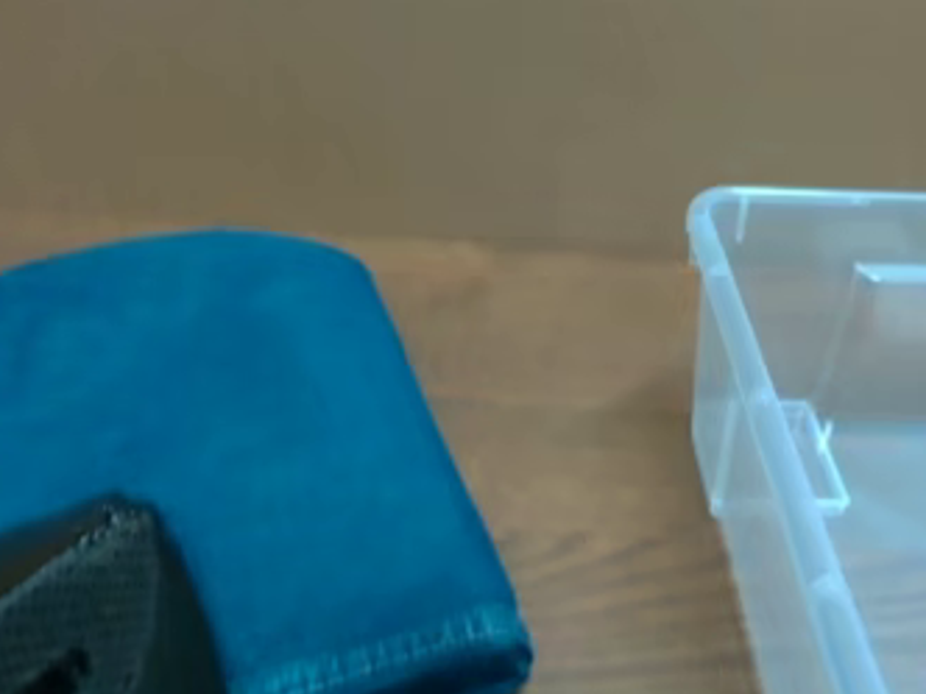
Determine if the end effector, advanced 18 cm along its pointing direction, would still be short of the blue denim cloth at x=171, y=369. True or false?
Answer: True
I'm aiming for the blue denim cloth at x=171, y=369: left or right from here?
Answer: Left
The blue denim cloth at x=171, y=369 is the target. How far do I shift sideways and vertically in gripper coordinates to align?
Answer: Left 19.8 cm / down 17.0 cm
